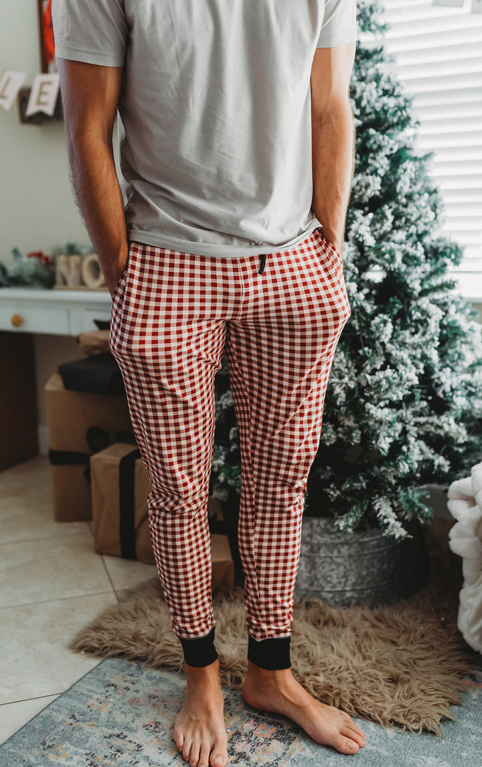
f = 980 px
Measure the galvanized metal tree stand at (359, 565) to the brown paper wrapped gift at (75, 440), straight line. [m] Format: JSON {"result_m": 1.02}
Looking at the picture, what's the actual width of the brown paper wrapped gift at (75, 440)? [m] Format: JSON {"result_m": 0.26}
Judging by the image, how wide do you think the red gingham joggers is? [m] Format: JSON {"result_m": 0.40}
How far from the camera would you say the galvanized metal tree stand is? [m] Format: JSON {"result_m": 2.57}
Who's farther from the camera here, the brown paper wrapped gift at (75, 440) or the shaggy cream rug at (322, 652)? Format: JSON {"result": "brown paper wrapped gift"}
